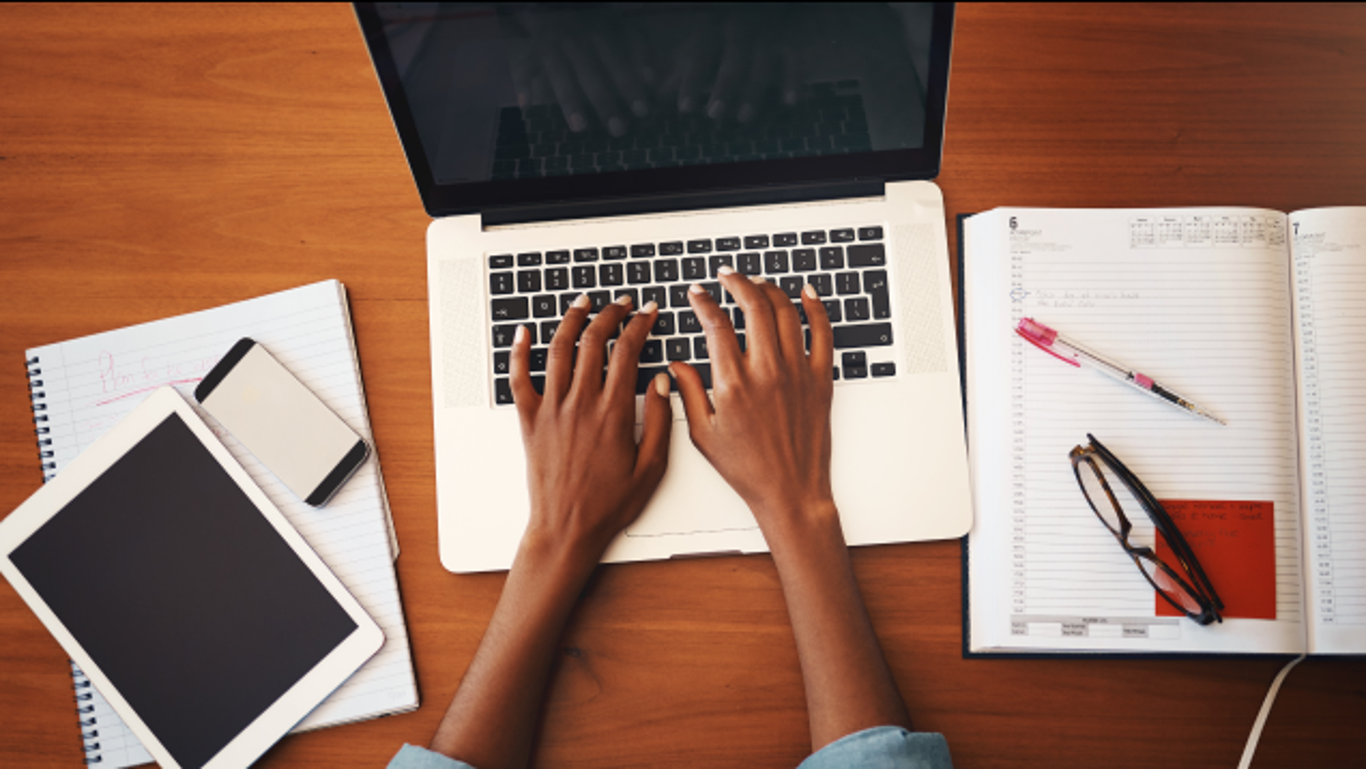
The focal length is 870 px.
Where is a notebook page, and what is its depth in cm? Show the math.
Location: (1051, 407)
Edges: (1090, 647), (1154, 213)
Size in the image = √((1154 - 1090)² + (647 - 213)²) = 439 px
Real size ≈ 29.0 cm
Distance = focal length × real size / size in the image = 870 × 29.0 / 439 = 57.5 cm
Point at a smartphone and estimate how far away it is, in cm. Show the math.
Location: (282, 422)
Edges: (218, 364), (344, 482)
Size in the image = √((344 - 218)² + (482 - 364)²) = 173 px
Real size ≈ 12.0 cm
Distance = focal length × real size / size in the image = 870 × 12.0 / 173 = 60.3 cm
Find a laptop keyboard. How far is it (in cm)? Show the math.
Location: (669, 286)
Edges: (492, 303), (888, 286)
Size in the image = √((888 - 492)² + (303 - 286)²) = 396 px
Real size ≈ 27.2 cm
Distance = focal length × real size / size in the image = 870 × 27.2 / 396 = 59.8 cm
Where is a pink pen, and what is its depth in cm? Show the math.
Location: (1102, 366)
Edges: (1016, 327), (1225, 424)
Size in the image = √((1225 - 1016)² + (424 - 327)²) = 230 px
Real size ≈ 15.2 cm
Distance = focal length × real size / size in the image = 870 × 15.2 / 230 = 57.5 cm
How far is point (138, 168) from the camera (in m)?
0.65
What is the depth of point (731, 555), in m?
0.58
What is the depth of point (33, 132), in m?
0.66
